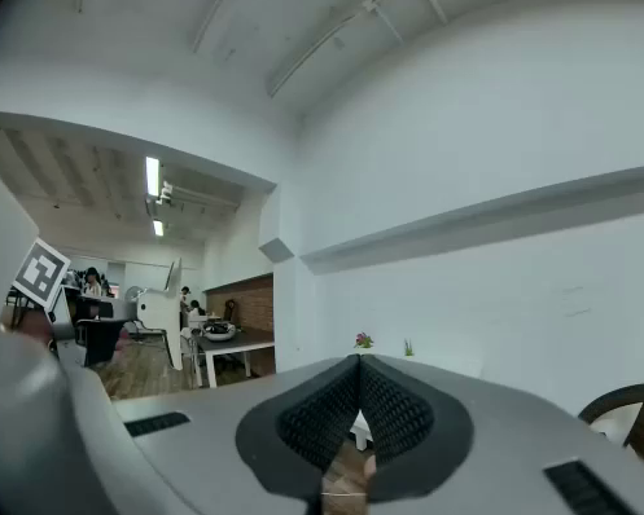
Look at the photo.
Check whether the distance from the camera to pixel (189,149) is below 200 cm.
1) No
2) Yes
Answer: 2
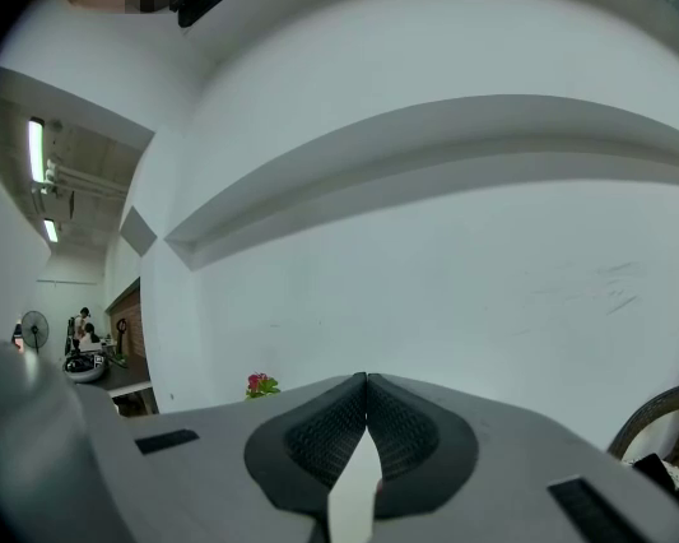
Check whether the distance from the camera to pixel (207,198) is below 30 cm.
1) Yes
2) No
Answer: 2
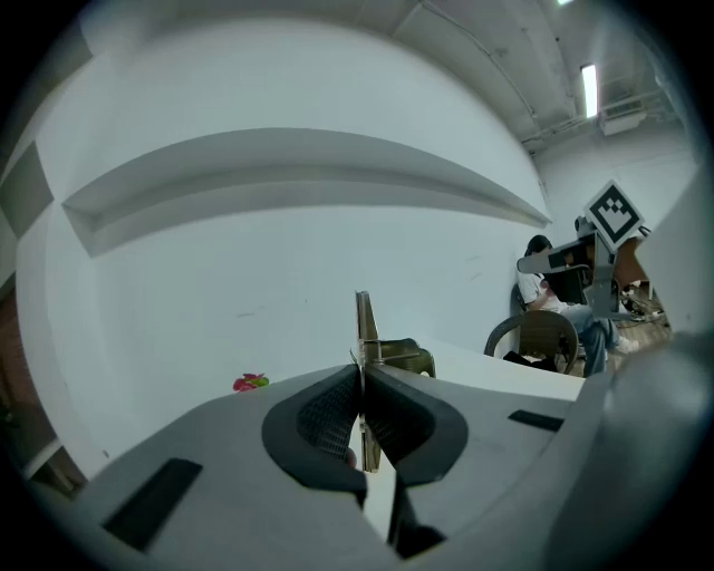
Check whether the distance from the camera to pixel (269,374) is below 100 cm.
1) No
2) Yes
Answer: 2
